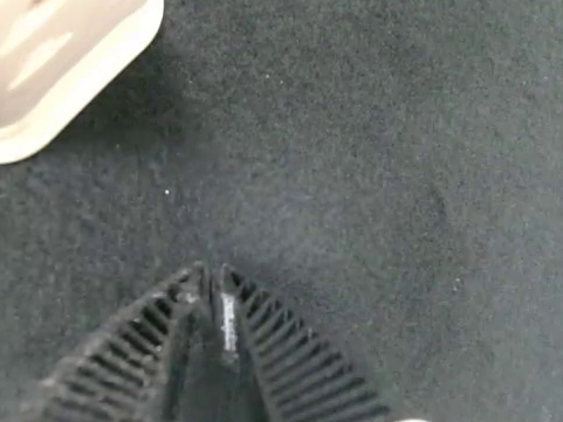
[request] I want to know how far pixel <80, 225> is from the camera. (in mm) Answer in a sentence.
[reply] Seen from the camera, pixel <80, 225> lies at a depth of 132 mm.
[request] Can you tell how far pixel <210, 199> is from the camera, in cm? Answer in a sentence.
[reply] The camera sees pixel <210, 199> at a depth of 14.6 cm.
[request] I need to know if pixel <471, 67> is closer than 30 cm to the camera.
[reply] yes
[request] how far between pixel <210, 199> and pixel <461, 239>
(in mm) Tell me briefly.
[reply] Straight-line distance, pixel <210, 199> to pixel <461, 239>: 85 mm.
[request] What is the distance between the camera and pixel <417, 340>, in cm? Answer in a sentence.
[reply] From where the picture was taken, pixel <417, 340> is about 16.7 cm away.
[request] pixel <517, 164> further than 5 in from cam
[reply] yes
